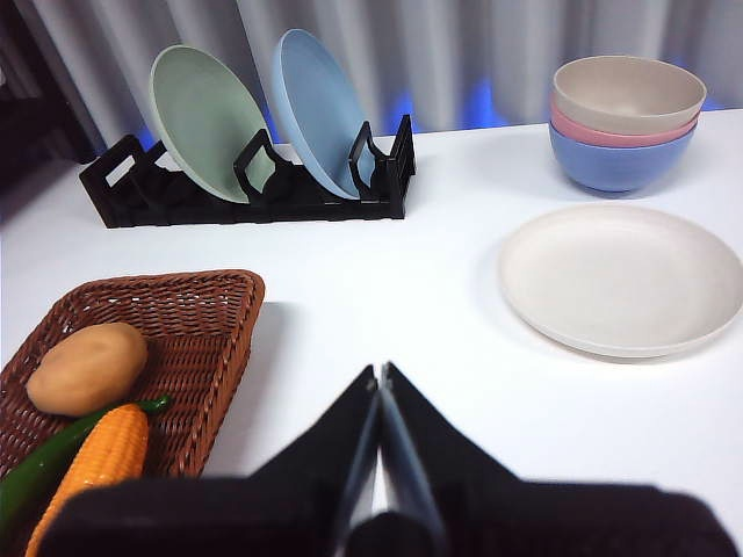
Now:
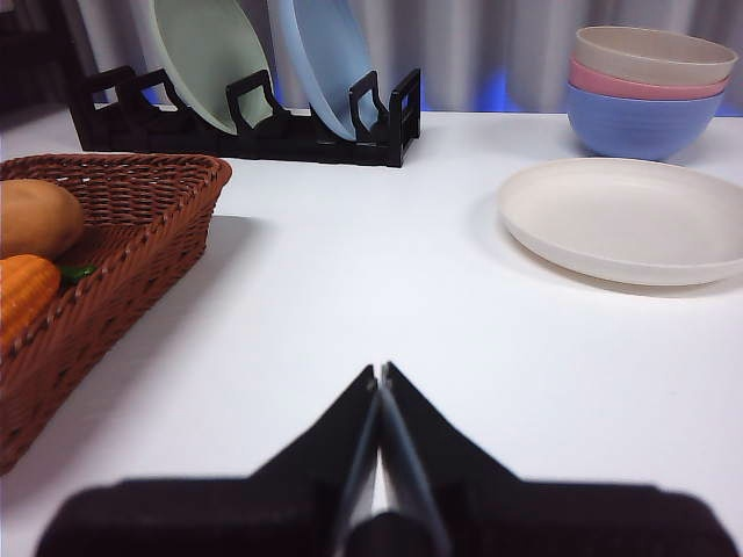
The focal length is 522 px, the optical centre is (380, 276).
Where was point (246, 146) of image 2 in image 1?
[259, 212]
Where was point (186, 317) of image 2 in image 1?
[251, 428]
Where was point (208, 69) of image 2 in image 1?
[211, 141]
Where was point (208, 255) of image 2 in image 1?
[254, 355]
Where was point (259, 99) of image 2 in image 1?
[261, 158]
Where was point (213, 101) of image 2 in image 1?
[220, 174]
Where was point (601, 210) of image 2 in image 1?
[589, 262]
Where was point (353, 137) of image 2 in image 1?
[356, 197]
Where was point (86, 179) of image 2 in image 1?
[135, 299]
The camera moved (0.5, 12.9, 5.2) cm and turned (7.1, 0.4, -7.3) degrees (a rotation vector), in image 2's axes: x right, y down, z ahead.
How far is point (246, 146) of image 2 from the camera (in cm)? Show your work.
In image 1: (259, 212)
Lens distortion: small
Without the rotation = (259, 212) rotated by (-7.1, -0.4, 7.3) degrees = (261, 262)
Shift in y = 262 - 146 = 116 px
Pixels from centre = 262 - 276 = -14 px
Depth = (focal length * move down - pixels from centre * move ahead) / shift = (522 * 12.9 - (-14) * 5.2) / 116 = (6733.8 - (-72.8)) / 116 = 6806.6 / 116 = 58.7 cm
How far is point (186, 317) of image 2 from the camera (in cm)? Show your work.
In image 1: (251, 428)
Lens distortion: small
Without the rotation = (251, 428) rotated by (-7.1, -0.4, 7.3) degrees = (218, 482)
Shift in y = 482 - 317 = 165 px
Pixels from centre = 482 - 276 = 206 px
Depth = (focal length * move down - pixels from centre * move ahead) / shift = (522 * 12.9 - 206 * 5.2) / 165 = (6733.8 - 1071.2) / 165 = 5662.6 / 165 = 34.3 cm
